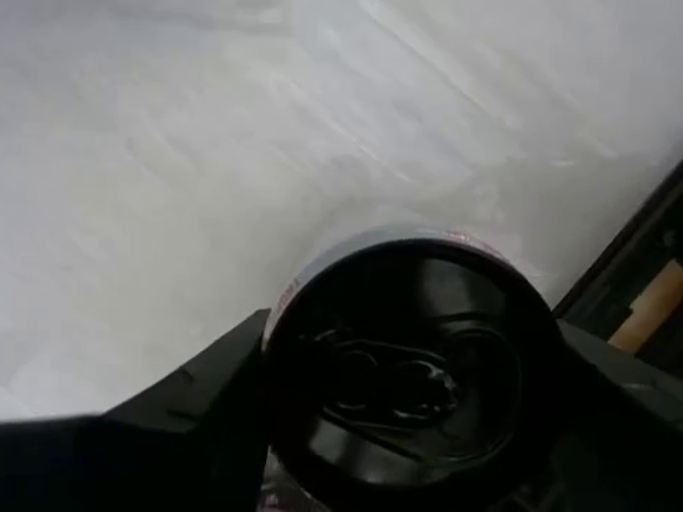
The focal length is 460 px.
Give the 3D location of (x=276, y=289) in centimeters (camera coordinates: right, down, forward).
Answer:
(-3.3, 1.7, 23.9)

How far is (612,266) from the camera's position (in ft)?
0.749

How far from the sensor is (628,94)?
0.720 ft

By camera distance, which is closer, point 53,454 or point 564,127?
point 53,454

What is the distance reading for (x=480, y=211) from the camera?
0.231 m

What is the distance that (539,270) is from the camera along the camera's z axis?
0.771 ft

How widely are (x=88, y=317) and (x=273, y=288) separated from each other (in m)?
0.097

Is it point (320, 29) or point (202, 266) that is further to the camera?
point (202, 266)

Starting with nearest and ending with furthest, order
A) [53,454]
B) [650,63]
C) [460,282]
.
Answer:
1. [53,454]
2. [460,282]
3. [650,63]

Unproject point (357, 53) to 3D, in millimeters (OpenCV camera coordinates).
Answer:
(8, -97, 220)

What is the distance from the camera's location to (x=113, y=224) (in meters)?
0.237

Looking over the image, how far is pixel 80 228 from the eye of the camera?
0.237 meters

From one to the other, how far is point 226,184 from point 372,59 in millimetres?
93

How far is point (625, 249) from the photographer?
22.7 centimetres

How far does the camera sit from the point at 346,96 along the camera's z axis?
0.733 ft

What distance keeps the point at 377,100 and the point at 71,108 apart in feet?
0.482

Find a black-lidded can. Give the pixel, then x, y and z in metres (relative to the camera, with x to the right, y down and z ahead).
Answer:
(403,371), at (0.011, 0.021, 0.083)

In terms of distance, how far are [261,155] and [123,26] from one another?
0.086 m
